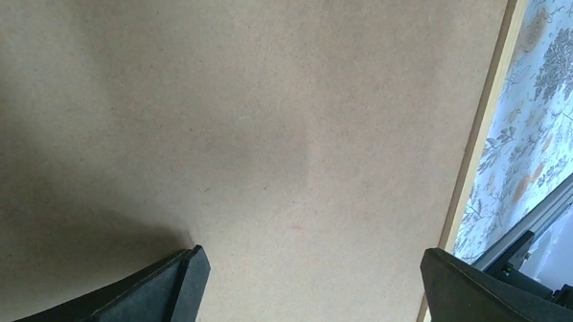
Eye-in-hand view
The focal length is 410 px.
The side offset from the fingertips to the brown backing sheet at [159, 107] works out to 4 cm to the left.
